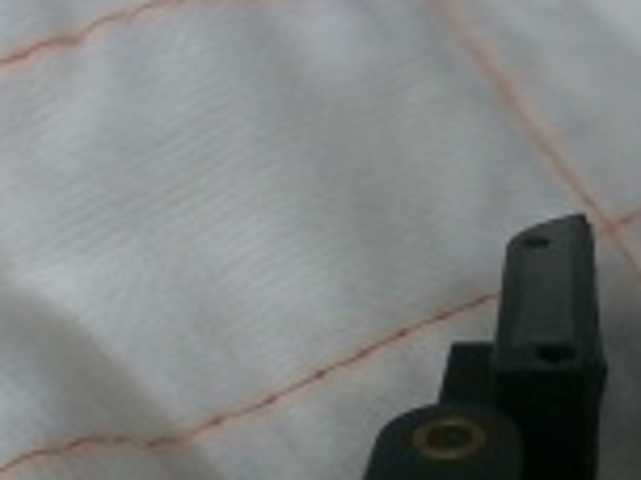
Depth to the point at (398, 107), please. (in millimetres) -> approx. 115 mm
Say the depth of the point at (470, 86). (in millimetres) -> approx. 117 mm
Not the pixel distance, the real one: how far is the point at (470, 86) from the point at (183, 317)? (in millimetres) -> approx. 45 mm
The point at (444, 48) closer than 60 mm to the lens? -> no
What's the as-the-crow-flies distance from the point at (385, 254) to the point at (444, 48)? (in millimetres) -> approx. 34 mm
